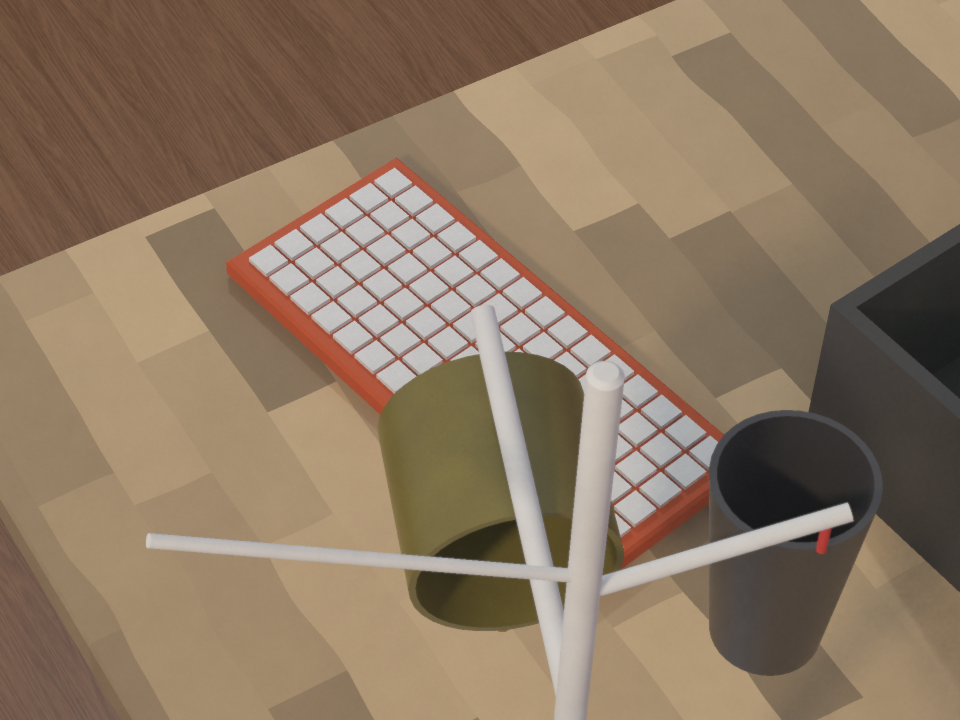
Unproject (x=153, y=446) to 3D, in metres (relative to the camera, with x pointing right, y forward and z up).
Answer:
(-0.180, 1.387, -0.048)

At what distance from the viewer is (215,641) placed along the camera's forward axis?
1.307 m

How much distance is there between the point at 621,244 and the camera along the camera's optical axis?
1491 mm

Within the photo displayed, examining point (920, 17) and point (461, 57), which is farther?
point (461, 57)

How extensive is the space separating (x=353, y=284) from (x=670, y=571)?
22.41 inches

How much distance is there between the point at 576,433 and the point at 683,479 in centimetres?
31.4

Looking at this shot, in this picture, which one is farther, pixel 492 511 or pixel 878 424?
pixel 878 424

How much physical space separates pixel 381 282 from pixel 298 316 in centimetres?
5.3

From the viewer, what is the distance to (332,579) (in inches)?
52.51

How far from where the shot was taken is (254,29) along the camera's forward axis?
247.7 cm

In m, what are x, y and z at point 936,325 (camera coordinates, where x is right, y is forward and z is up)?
(0.252, 1.389, 0.019)

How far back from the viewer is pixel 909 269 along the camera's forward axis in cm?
132.3

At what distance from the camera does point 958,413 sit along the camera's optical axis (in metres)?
1.263

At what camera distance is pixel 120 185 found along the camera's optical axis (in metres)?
2.339

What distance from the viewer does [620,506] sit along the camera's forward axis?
1348 mm

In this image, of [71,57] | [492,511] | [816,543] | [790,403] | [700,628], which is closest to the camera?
[816,543]

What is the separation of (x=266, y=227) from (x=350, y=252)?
6.4 centimetres

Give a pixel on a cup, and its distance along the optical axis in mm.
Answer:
(785,578), 939 mm
